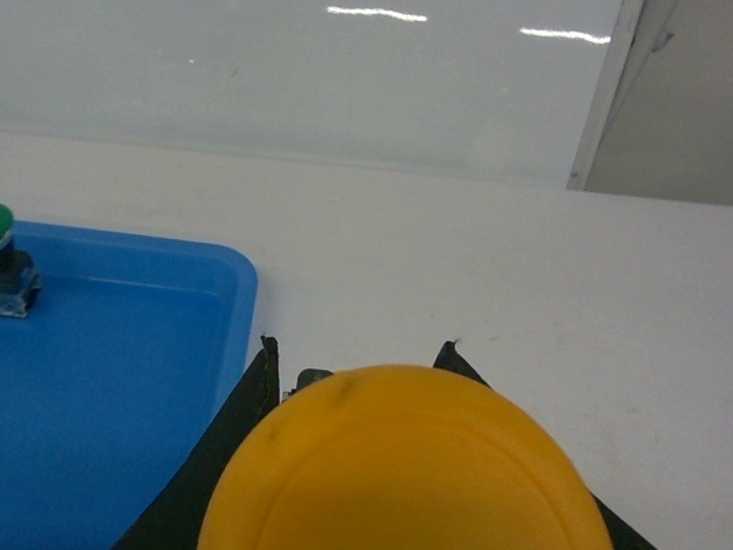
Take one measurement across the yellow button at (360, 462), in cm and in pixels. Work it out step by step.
Physical span ≈ 4.2 cm
Edge pixels: (230, 462), (571, 462)
Apparent span = 571 − 230 = 341 px
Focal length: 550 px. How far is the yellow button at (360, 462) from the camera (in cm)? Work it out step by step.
Depth = focal length × physical span ÷ apparent span = 550 × 4.2 ÷ 341 = 6.8 cm
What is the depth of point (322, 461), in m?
0.07
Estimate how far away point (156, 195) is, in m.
0.48
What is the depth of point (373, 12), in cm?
50.7
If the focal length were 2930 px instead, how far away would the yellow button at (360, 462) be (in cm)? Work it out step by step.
Depth = focal length × physical span ÷ apparent span = 2930 × 4.2 ÷ 341 = 36.1 cm
